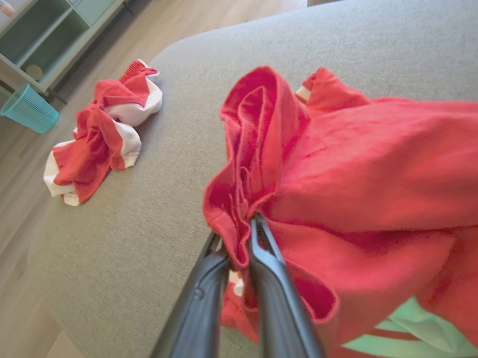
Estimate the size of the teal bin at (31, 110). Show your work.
Real size ≈ 21.4 cm
Endpoints: (19, 123), (43, 99)
Size in pixels = √((43 − 19)² + (123 − 99)²) = 34 px
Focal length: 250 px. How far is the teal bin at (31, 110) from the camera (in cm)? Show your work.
Depth = focal length × real size ÷ size in pixels = 250 × 21.4 ÷ 34 = 157.4 cm
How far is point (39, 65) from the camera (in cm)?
163.3
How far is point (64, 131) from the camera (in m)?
1.50
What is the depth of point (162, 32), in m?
1.49
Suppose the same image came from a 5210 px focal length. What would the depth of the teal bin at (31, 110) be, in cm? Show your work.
Depth = focal length × real size ÷ size in pixels = 5210 × 21.4 ÷ 34 = 3279.2 cm
